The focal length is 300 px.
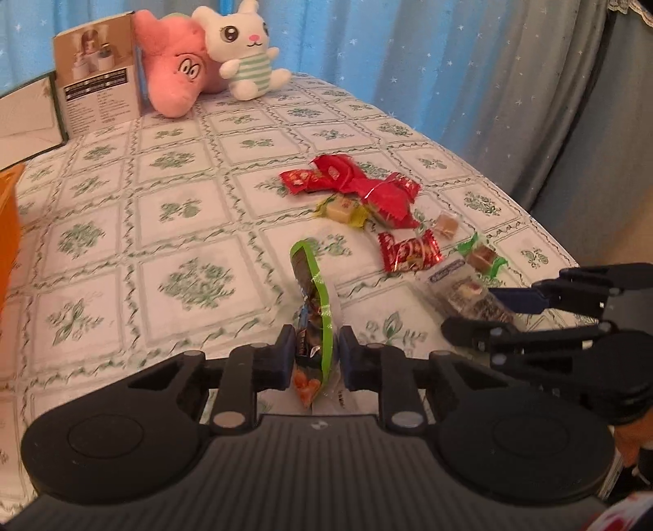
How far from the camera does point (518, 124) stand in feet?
2.704

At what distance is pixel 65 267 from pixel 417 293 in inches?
11.18

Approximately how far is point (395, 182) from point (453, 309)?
0.486ft

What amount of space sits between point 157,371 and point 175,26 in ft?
1.683

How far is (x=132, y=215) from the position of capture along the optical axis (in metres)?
0.235

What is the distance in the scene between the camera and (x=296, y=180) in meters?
0.272

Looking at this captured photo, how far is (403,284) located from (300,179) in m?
0.133

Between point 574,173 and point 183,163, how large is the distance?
1.214 meters

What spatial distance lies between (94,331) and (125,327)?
0.025 metres

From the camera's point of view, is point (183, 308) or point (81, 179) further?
point (81, 179)

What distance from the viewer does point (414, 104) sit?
761mm

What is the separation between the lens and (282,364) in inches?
3.74

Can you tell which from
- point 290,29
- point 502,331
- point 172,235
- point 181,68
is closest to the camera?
point 502,331

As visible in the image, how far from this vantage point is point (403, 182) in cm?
28.6

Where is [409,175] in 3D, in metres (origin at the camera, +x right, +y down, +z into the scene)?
(0.105, -0.096, 0.332)

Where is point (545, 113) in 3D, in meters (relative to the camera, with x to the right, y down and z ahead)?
(0.799, -0.507, 0.759)

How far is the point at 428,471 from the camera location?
1.72 inches

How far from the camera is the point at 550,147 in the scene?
85.6cm

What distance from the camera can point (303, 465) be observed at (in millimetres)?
47

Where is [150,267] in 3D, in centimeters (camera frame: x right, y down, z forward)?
(-12.5, 0.7, 20.2)

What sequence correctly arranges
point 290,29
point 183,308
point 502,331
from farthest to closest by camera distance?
point 290,29
point 183,308
point 502,331

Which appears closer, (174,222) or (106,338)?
(106,338)

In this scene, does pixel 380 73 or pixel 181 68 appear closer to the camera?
pixel 181 68
